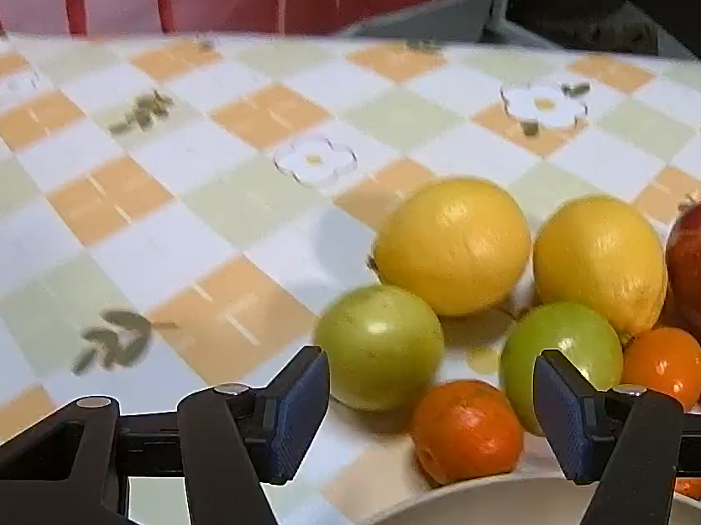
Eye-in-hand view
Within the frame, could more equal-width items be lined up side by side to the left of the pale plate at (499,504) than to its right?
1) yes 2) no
1)
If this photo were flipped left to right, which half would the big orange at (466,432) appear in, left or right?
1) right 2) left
2)
